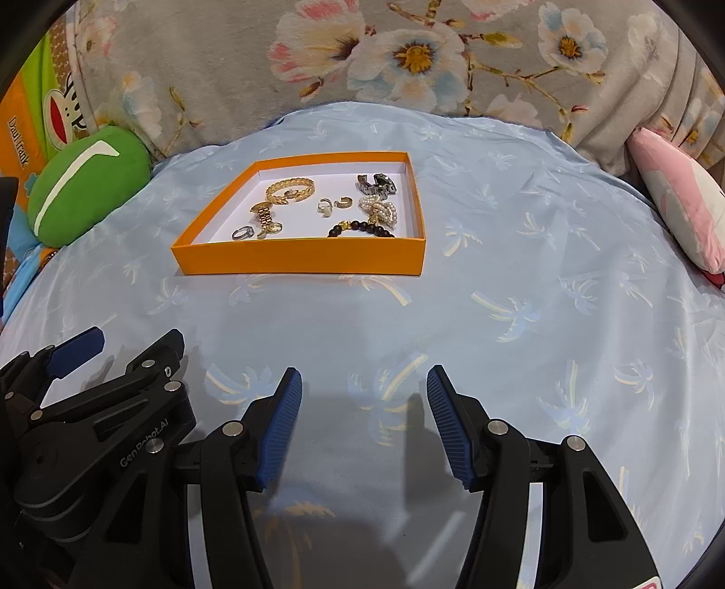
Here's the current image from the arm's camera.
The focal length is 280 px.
**Find the depth of the orange box near <298, 260>.**
19.6 cm

**How far is the spot at <310, 65> from where the picture was taken?**
35.8 cm

**the spot at <438, 411> further than 8 cm from cam
True or false?**
true

**Distance, the spot at <438, 411> to the spot at <310, 65>?**
54.7 cm

**Need the farther of the spot at <507, 330> and the spot at <314, 163> from the camera.**
the spot at <314, 163>

